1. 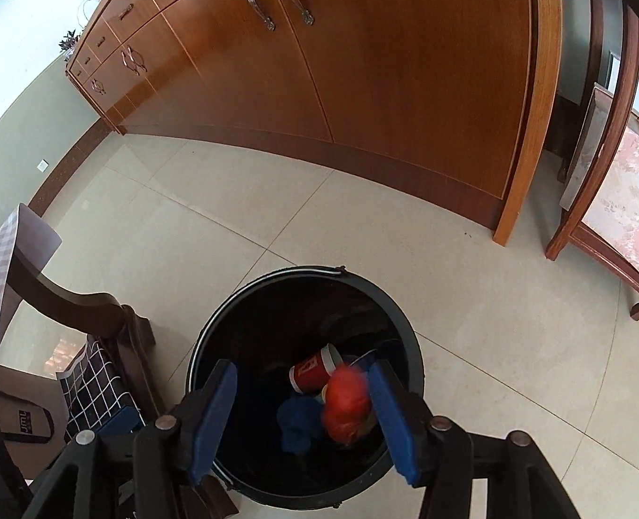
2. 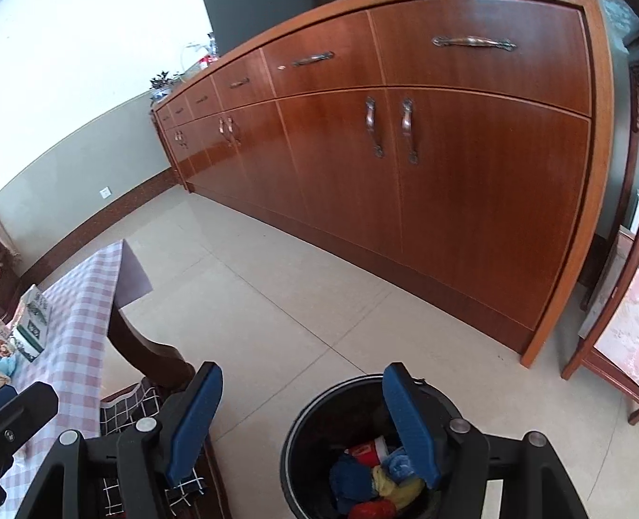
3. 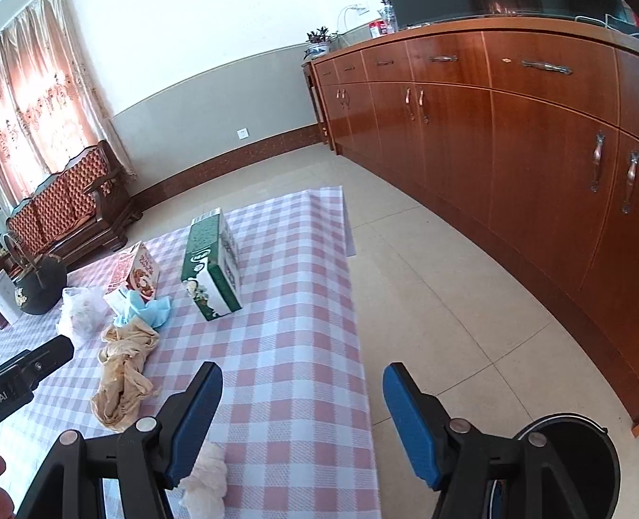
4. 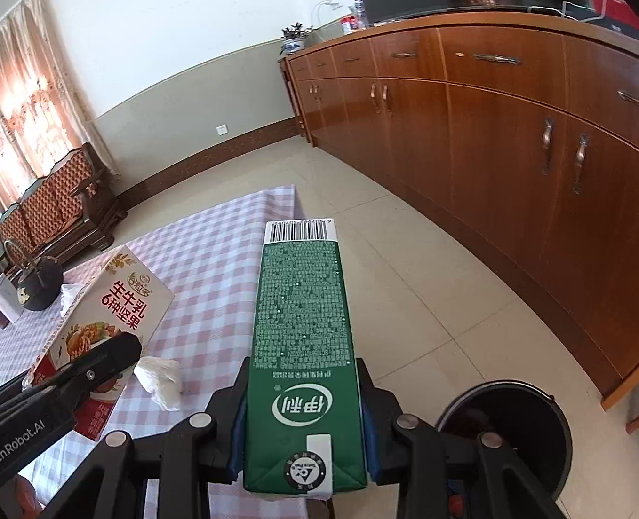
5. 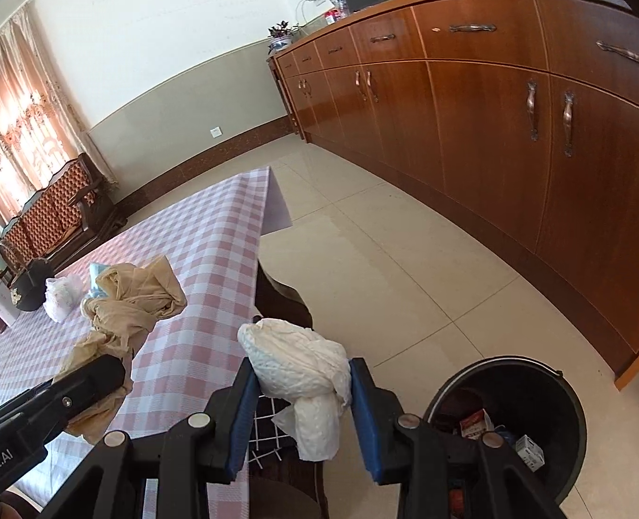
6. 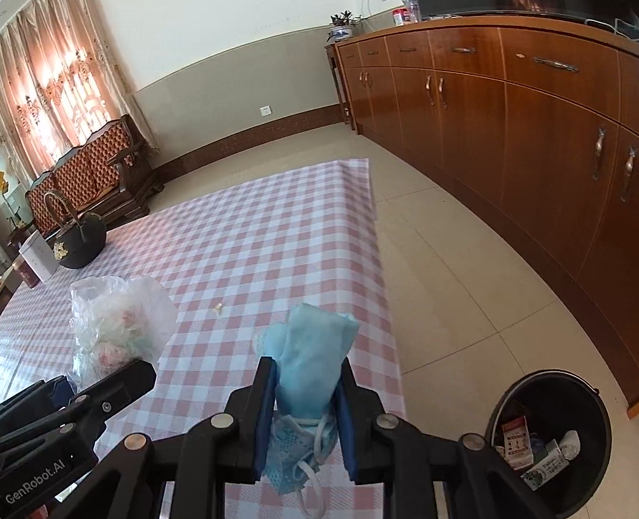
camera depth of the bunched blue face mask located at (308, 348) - 9.3 cm
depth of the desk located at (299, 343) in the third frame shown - 20.2 cm
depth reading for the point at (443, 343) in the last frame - 66.3 cm
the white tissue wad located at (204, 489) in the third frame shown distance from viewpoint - 10.3 cm
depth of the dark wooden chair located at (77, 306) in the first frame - 42.0 cm
